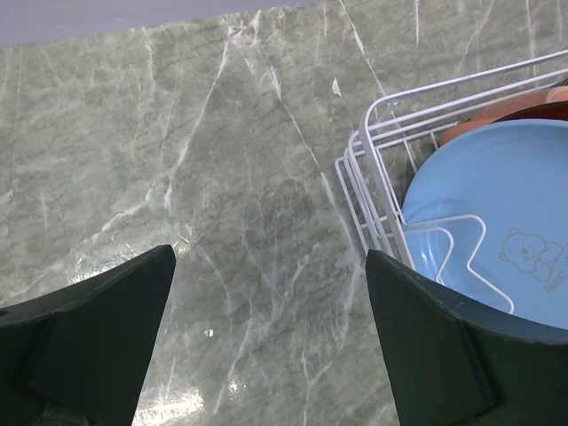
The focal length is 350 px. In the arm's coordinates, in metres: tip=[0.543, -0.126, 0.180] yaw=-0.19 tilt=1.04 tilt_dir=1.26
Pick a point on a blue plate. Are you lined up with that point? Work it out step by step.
Blue plate: at (501, 173)
Spot straight below the gripper: (238, 261)
Offset right in the image ≈ 0.180 m
Offset up in the image ≈ 0.065 m
Image right, in the arm's axes = (cos(yaw), sin(yaw)) = (cos(-0.19), sin(-0.19)) = (0.982, -0.189)
Image up, in the arm's axes = (-sin(yaw), cos(yaw)) = (0.189, 0.982)
Move = offset right × image right + offset up × image up = 0.180 × (0.982, -0.189) + 0.065 × (0.189, 0.982) = (0.189, 0.030) m
New position = tip + move = (0.543, -0.126) + (0.189, 0.030) = (0.732, -0.096) m
Distance to move = √(0.189² + 0.030²) = 0.191 m
Lined up (within 0.02 m)? 0.191 ≥ 0.02, so no
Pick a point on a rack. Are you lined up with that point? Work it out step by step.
Rack: at (401, 126)
Spot straight below the gripper: (238, 261)
Offset right in the image ≈ 0.158 m
Offset up in the image ≈ 0.137 m
Image right, in the arm's axes = (cos(yaw), sin(yaw)) = (cos(-0.19), sin(-0.19)) = (0.982, -0.189)
Image up, in the arm's axes = (-sin(yaw), cos(yaw)) = (0.189, 0.982)
Move = offset right × image right + offset up × image up = 0.158 × (0.982, -0.189) + 0.137 × (0.189, 0.982) = (0.181, 0.105) m
New position = tip + move = (0.543, -0.126) + (0.181, 0.105) = (0.724, -0.021) m
Distance to move = √(0.181² + 0.105²) = 0.209 m
Lined up (within 0.02 m)? 0.209 ≥ 0.02, so no
